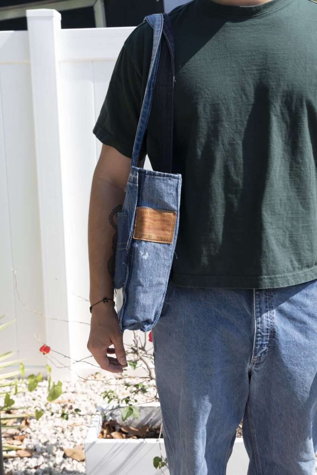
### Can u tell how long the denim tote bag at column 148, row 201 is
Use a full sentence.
The span of the denim tote bag at column 148, row 201 along its longest direction is 61 centimetres.

